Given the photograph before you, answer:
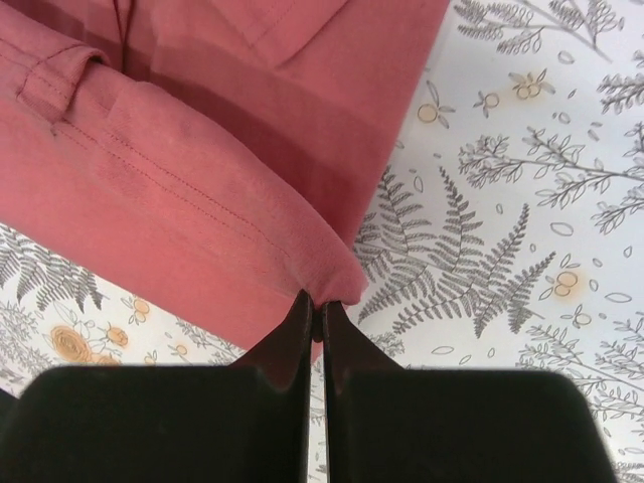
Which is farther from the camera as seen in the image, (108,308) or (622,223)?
(108,308)

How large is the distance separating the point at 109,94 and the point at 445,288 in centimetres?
18.0

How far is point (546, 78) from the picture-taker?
0.163 metres

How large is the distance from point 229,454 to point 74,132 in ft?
0.552

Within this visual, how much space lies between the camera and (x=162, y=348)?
295 millimetres

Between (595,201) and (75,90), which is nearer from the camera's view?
(75,90)

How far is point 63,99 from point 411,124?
0.146m

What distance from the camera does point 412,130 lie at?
0.185m

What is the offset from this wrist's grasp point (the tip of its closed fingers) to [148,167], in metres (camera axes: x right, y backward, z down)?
(-0.066, -0.004, -0.050)

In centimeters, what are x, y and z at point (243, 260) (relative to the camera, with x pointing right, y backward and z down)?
(-3.3, -16.2, 0.6)

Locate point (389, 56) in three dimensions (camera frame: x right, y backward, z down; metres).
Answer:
(0.029, -0.171, -0.082)

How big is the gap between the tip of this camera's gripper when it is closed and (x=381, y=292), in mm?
83

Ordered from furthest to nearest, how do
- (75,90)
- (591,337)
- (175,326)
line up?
(175,326), (591,337), (75,90)

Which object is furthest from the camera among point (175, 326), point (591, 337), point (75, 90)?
point (175, 326)

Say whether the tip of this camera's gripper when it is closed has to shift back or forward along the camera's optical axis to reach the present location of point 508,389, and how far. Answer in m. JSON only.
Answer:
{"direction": "back", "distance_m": 0.116}

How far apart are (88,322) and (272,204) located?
0.245 meters

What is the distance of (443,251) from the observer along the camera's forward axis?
20.4 centimetres

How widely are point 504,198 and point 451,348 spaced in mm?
91

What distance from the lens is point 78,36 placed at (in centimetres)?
19.6

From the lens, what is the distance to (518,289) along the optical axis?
0.660 feet

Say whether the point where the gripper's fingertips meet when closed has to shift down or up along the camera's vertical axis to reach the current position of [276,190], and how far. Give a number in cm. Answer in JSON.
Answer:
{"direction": "up", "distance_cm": 3.9}

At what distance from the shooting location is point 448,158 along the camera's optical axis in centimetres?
18.6

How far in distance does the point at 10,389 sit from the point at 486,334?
43.8cm

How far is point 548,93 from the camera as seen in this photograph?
0.165 metres

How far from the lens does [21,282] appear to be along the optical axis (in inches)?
12.27

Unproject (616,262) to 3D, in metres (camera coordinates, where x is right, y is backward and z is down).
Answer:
(0.138, -0.183, 0.008)
